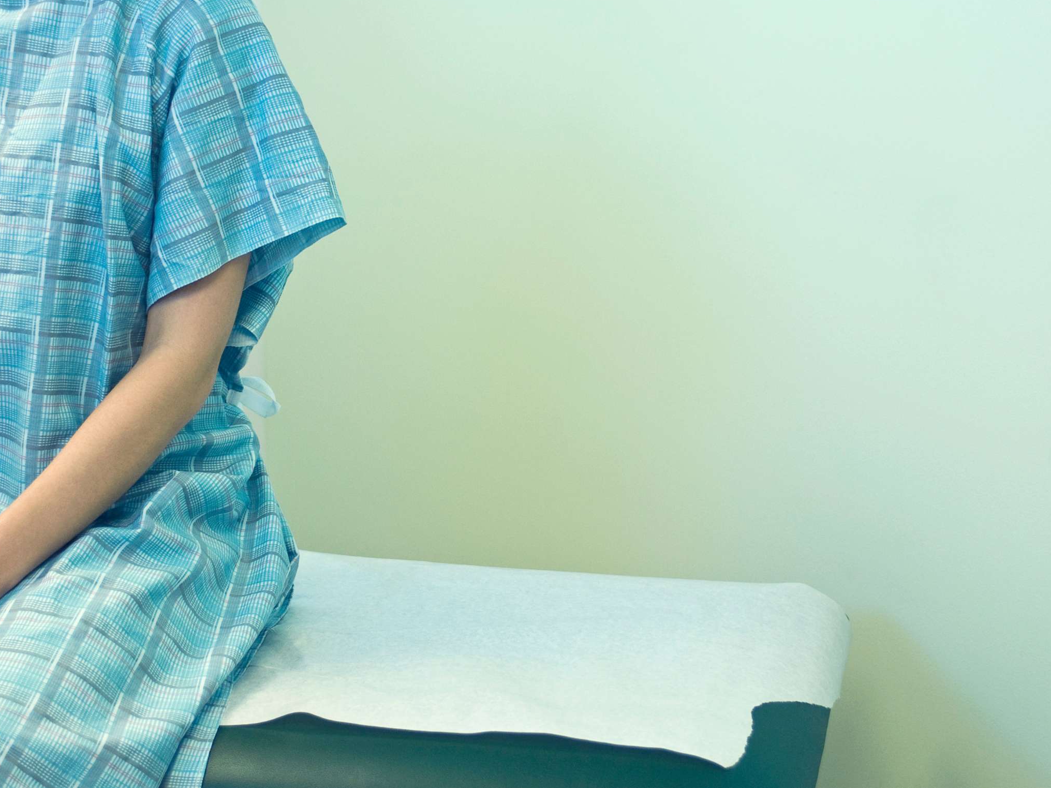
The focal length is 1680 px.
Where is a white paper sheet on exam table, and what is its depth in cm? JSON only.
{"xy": [543, 651], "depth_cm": 152.3}
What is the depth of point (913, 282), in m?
1.815
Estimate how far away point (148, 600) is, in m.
1.345
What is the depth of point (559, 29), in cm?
201.0
